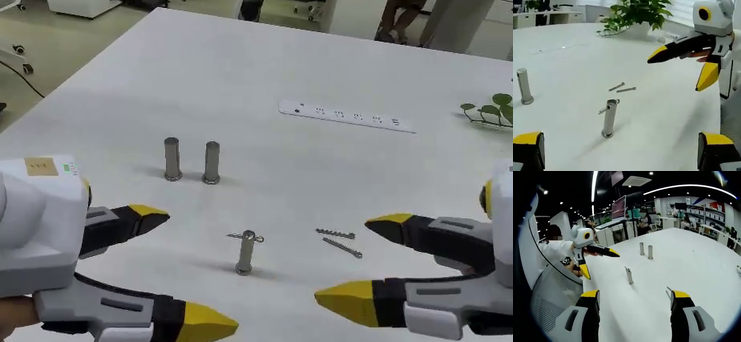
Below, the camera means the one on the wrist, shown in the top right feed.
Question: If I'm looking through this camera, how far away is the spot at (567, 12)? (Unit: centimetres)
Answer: Roughly 256.9cm

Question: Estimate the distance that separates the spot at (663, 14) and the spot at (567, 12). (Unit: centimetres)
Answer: Roughly 204.6cm

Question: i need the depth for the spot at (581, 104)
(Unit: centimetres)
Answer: Roughly 25.1cm

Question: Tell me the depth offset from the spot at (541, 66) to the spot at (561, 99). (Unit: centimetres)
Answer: Roughly -9.1cm

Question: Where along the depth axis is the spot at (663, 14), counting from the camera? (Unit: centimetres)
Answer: Roughly 222.1cm

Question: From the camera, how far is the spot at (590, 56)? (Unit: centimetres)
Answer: Roughly 47.3cm

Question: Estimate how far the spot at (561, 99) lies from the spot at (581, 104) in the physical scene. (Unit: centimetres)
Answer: Roughly 4.2cm

